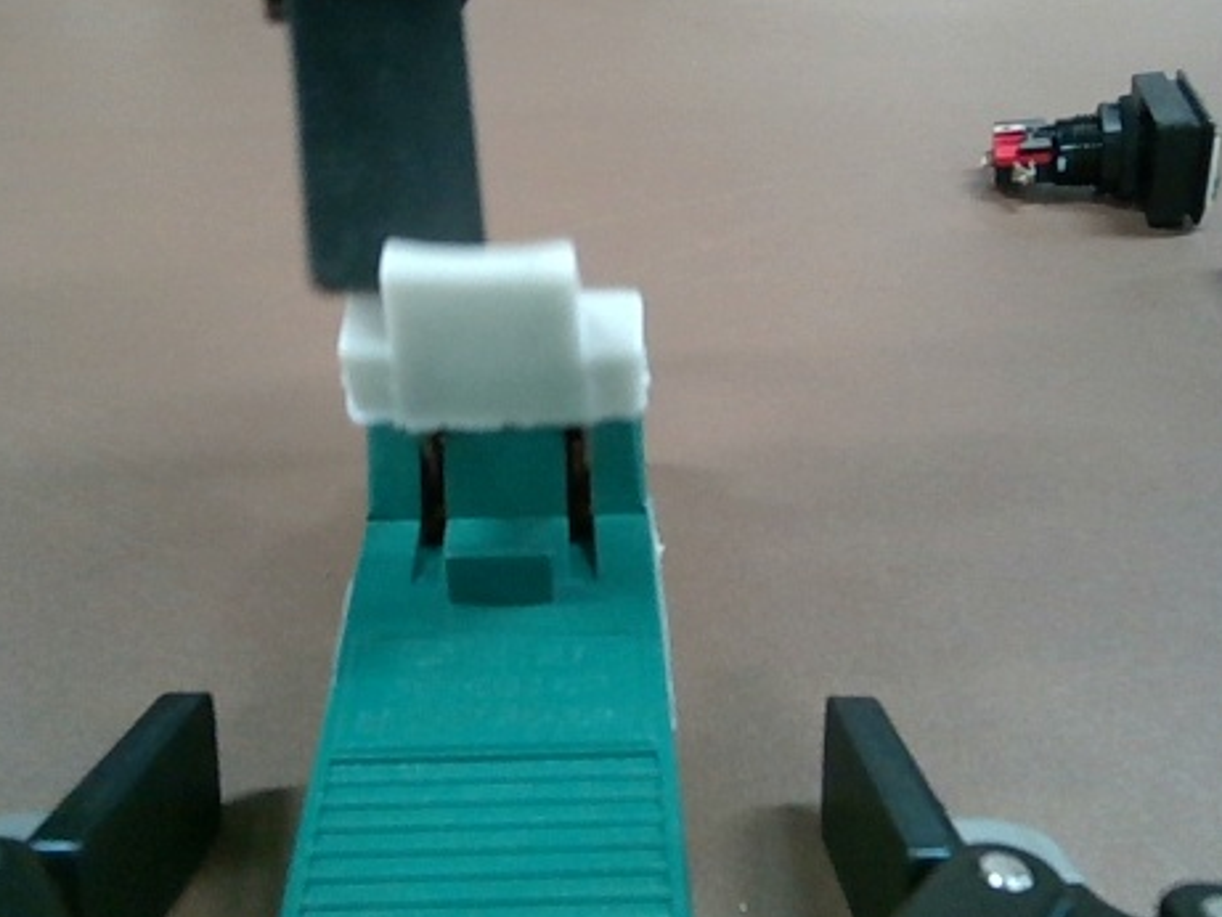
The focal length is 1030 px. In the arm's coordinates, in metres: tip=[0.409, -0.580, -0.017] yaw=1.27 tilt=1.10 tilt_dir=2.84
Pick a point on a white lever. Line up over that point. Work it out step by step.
White lever: at (489, 335)
Spot straight below the gripper: (524, 757)
Error right in the image ≈ -0.001 m
Error up in the image ≈ 0.007 m
Image right, in the arm's axes = (cos(yaw), sin(yaw)) = (cos(1.27), sin(1.27)) = (0.296, 0.955)
Image up, in the arm's axes = (-sin(yaw), cos(yaw)) = (-0.955, 0.296)
Move = error right * image right + error up * image up = -0.001 * (0.296, 0.955) + 0.007 * (-0.955, 0.296) = (-0.007, 0.001) m
New position = tip + move = (0.409, -0.580) + (-0.007, 0.001) = (0.402, -0.579) m
Length of the move = sqrt((-0.007)^2 + 0.001^2) = 0.007 m
Lined up to begin with (within 0.02 m)? 0.007 < 0.02, so yes
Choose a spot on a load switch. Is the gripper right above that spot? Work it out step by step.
Load switch: at (1162, 149)
Spot straight below the gripper: (524, 757)
Error right in the image ≈ 0.177 m
Error up in the image ≈ 0.175 m
Image right, in the arm's axes = (cos(yaw), sin(yaw)) = (cos(1.27), sin(1.27)) = (0.296, 0.955)
Image up, in the arm's axes = (-sin(yaw), cos(yaw)) = (-0.955, 0.296)
Move = error right * image right + error up * image up = 0.177 * (0.296, 0.955) + 0.175 * (-0.955, 0.296) = (-0.115, 0.221) m
New position = tip + move = (0.409, -0.580) + (-0.115, 0.221) = (0.294, -0.359) m
Length of the move = sqrt((-0.115)^2 + 0.221^2) = 0.249 m
Lined up (within 0.02 m)? 0.249 >= 0.02, so no
